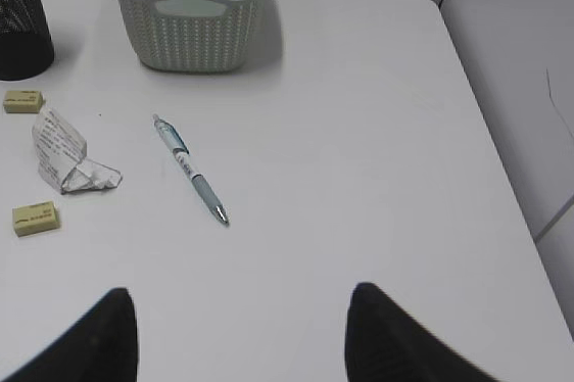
the eraser at (38, 218) side relative to gripper (left/right):
left
gripper tip distance to the pen at (168, 131):
382 millimetres
the basket at (192, 33) position wrt fingertips:
left by 43 millimetres, up by 35 millimetres, forward by 425 millimetres
TCP approach distance the eraser at (38, 218):
269 millimetres
